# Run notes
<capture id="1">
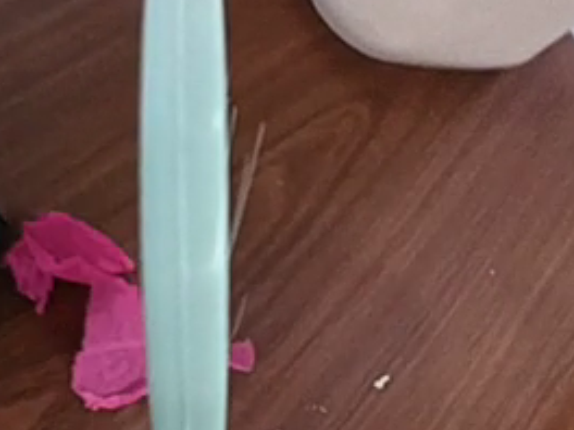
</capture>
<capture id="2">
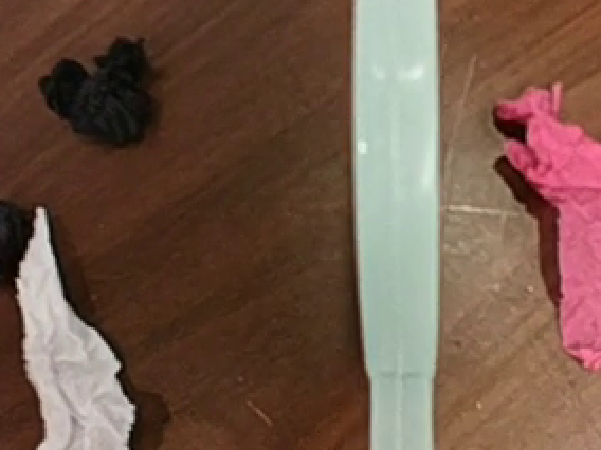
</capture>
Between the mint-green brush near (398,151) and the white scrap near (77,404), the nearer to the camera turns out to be the mint-green brush.
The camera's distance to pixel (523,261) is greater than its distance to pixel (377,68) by five inches.
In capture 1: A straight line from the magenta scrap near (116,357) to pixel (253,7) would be eight inches long.
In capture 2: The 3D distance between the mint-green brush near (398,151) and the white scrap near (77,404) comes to six inches.
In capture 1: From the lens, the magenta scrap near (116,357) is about ten inches away.
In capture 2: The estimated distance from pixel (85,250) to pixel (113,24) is three inches.
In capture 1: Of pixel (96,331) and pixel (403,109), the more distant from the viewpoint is pixel (403,109).
